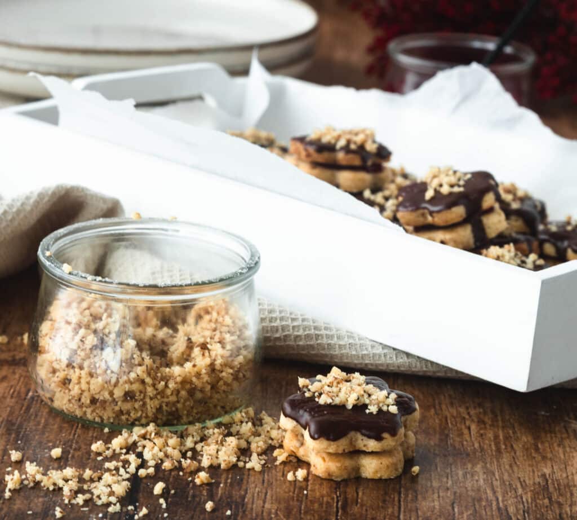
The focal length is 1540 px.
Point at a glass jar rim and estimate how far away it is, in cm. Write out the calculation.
Pixel: (145, 288)
Opposite edges: (38, 254), (259, 265)
Span in the image = √((259 − 38)² + (265 − 254)²) = 221 px
Physical span ≈ 7.9 cm
Distance = focal length × physical span ÷ span in the image = 1540 × 7.9 ÷ 221 = 55.0 cm
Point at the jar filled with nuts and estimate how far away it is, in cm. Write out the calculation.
Pixel: (145, 322)
Opposite edges: (32, 326), (257, 319)
Span in the image = √((257 − 32)² + (326 − 319)²) = 225 px
Physical span ≈ 8.0 cm
Distance = focal length × physical span ÷ span in the image = 1540 × 8.0 ÷ 225 = 54.8 cm
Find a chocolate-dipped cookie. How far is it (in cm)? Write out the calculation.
Pixel: (350, 426)
Opposite edges: (282, 415), (414, 436)
Span in the image = √((414 − 282)² + (436 − 415)²) = 134 px
Physical span ≈ 4.5 cm
Distance = focal length × physical span ÷ span in the image = 1540 × 4.5 ÷ 134 = 51.7 cm
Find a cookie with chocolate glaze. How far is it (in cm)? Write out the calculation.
Pixel: (349, 423)
Opposite edges: (280, 423), (418, 421)
Span in the image = √((418 − 280)² + (423 − 421)²) = 138 px
Physical span ≈ 4.6 cm
Distance = focal length × physical span ÷ span in the image = 1540 × 4.6 ÷ 138 = 51.3 cm
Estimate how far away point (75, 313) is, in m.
0.54
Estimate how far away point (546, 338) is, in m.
0.54
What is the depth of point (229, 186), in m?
0.61
